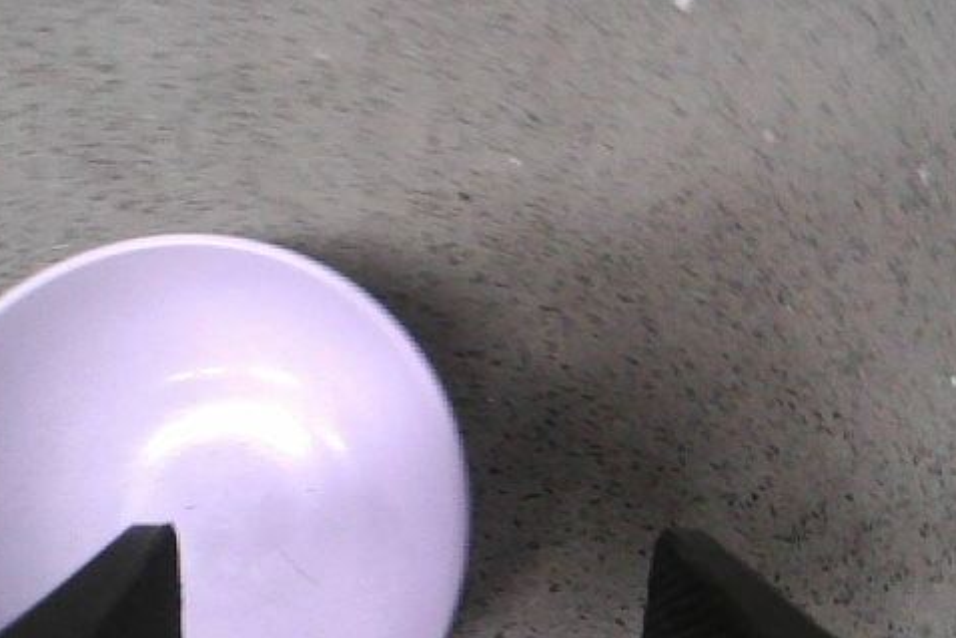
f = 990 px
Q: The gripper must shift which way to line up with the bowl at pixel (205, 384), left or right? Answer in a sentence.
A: Relative to my fingers, the bowl at pixel (205, 384) is on my left.
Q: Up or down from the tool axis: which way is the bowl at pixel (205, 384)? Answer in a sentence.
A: For pointing at the bowl at pixel (205, 384), the required vertical shift in the gripper frame is down.
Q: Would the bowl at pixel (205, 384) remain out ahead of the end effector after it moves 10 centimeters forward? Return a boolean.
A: True
